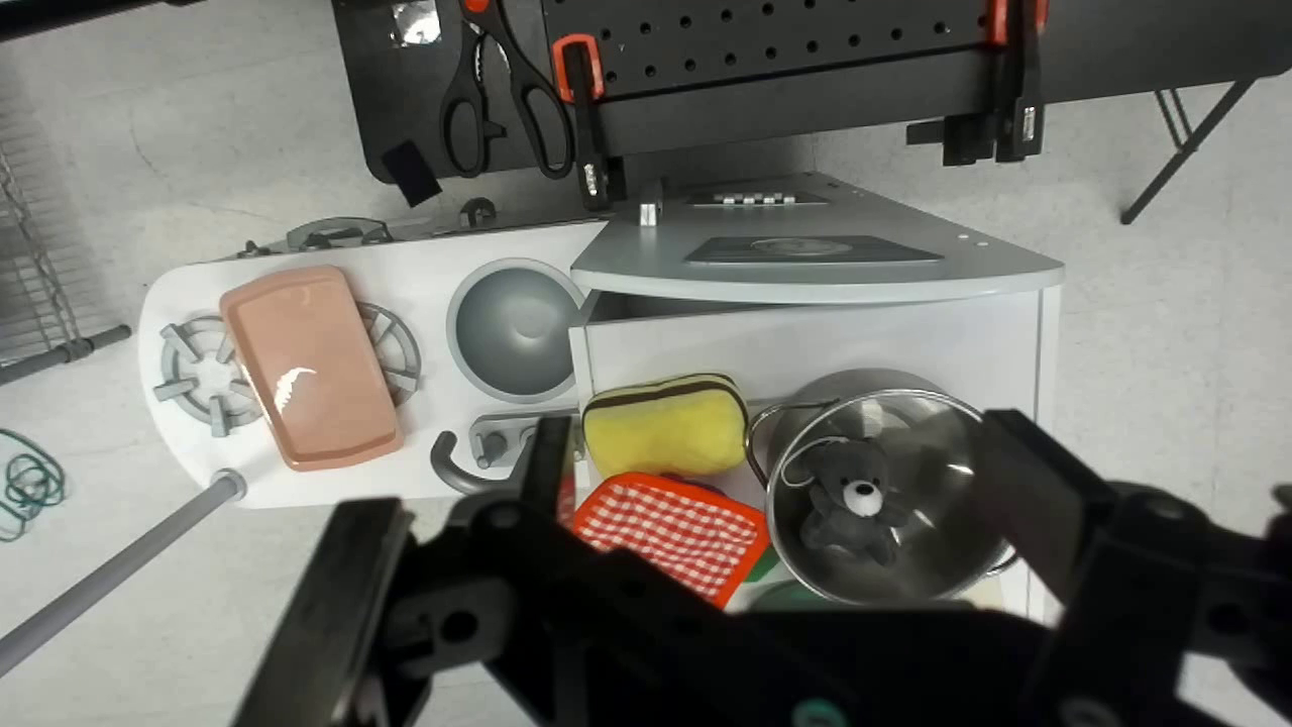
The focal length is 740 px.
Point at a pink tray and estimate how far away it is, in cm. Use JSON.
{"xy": [328, 374], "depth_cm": 82.8}
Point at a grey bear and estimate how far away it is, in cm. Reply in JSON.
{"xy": [853, 497], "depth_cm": 38.0}
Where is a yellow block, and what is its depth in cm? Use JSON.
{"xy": [666, 429], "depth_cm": 37.2}
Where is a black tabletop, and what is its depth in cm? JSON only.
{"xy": [786, 101], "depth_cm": 48.3}
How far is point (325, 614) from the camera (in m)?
0.089
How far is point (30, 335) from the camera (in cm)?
132.6
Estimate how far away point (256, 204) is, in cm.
129.6
